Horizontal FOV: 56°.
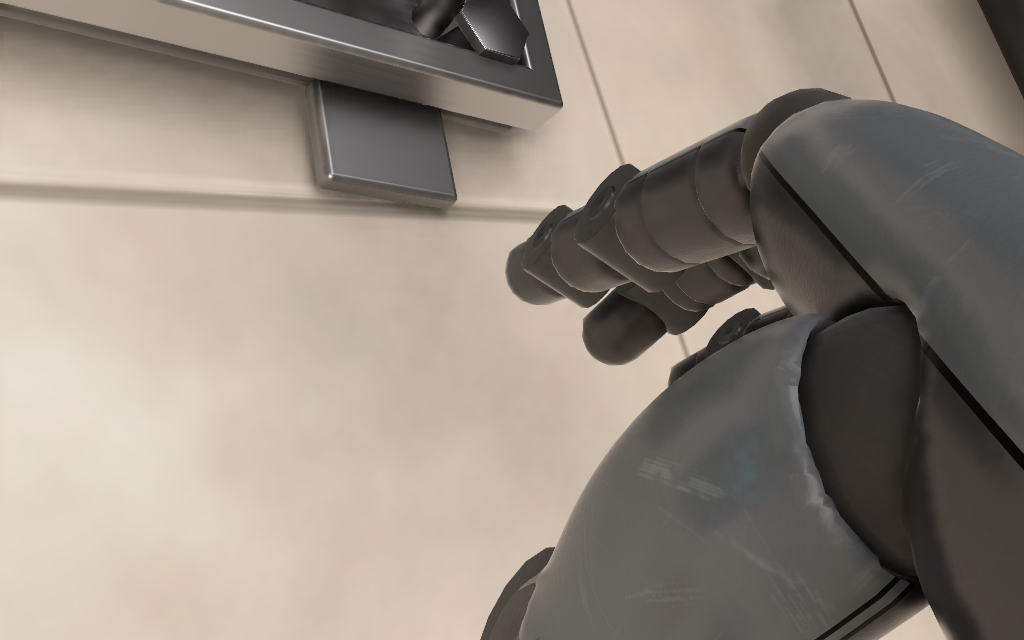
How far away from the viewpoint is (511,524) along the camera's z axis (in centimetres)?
35.8

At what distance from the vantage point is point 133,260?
30.9cm

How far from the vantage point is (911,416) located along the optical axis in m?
0.079

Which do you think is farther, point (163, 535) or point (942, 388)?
point (163, 535)

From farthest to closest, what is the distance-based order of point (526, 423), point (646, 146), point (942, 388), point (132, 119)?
point (646, 146) → point (526, 423) → point (132, 119) → point (942, 388)

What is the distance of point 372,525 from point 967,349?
0.270 meters

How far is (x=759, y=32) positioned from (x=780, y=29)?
28 millimetres

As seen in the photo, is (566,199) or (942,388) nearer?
(942,388)

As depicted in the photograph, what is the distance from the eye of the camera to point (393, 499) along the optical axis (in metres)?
0.332

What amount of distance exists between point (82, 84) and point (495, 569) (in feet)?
0.714

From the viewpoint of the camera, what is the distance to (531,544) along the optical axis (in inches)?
14.18

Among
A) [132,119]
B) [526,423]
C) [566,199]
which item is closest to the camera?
[132,119]

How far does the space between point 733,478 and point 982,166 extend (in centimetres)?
4.0

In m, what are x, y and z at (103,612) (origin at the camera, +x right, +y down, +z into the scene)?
(-0.112, 0.080, 0.265)

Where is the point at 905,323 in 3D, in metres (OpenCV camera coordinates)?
(0.035, 0.000, 0.085)

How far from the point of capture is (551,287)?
201 millimetres

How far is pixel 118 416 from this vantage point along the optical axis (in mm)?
288

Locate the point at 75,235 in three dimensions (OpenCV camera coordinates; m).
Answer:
(-0.135, -0.026, 0.301)

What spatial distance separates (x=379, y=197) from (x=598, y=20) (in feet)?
0.681

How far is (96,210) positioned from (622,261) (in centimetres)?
20.4

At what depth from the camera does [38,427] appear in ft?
0.896

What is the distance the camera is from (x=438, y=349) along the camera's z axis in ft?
1.211

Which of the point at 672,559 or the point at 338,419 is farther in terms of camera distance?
the point at 338,419
